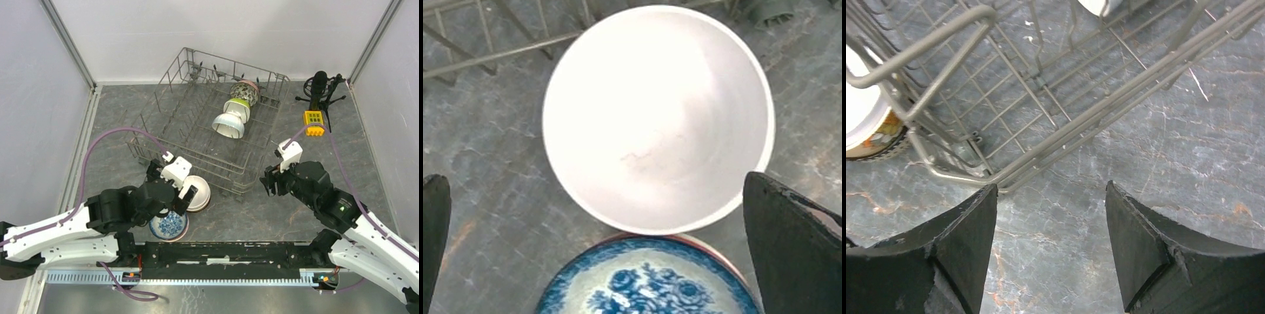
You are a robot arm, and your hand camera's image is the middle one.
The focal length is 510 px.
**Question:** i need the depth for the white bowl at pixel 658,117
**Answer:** 28.6 centimetres

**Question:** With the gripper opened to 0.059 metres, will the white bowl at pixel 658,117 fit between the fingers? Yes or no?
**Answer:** No

